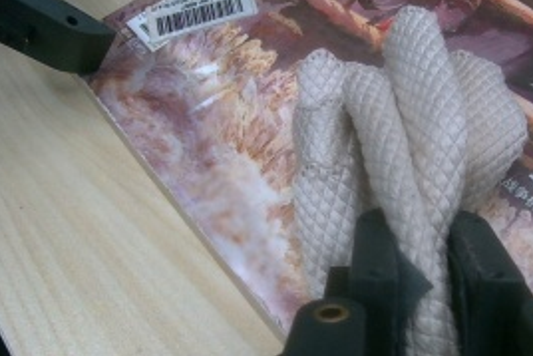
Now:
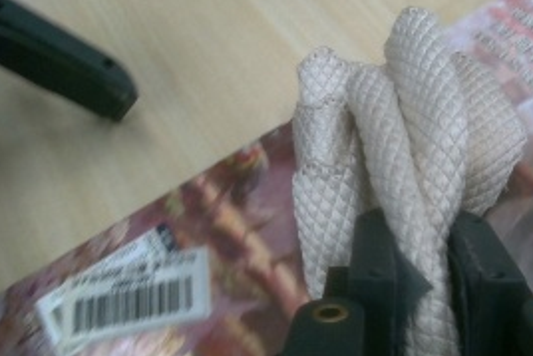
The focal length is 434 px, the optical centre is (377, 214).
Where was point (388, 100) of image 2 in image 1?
moved
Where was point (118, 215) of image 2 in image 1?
out of view
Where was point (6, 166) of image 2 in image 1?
out of view
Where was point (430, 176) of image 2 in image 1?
moved
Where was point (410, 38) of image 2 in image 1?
moved
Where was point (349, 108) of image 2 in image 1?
moved
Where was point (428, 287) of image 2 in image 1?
moved
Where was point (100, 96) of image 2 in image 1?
moved
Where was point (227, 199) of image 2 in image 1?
out of view
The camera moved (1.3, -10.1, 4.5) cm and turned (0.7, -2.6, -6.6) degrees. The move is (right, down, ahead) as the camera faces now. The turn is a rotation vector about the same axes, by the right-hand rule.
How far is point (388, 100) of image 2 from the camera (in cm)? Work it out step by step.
In image 1: it moved, so can't triangulate
Depth ≈ 9.0 cm
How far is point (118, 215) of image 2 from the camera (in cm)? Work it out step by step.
In image 1: out of view, so can't triangulate
Depth ≈ 13.3 cm
